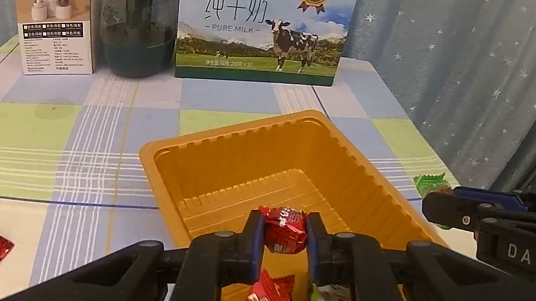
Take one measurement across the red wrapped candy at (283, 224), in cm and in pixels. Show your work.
Real span ~ 2.0 cm
Edges: (283, 206), (283, 254)
Apparent span = 254 - 206 = 48 px
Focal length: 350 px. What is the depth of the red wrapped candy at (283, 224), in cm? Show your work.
Distance = focal length * real span / apparent span = 350 * 2.0 / 48 = 14.6 cm
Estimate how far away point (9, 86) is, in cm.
42.1
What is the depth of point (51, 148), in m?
0.355
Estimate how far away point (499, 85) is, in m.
0.956
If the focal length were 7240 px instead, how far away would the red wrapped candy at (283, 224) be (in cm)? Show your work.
Distance = focal length * real span / apparent span = 7240 * 2.0 / 48 = 301.7 cm
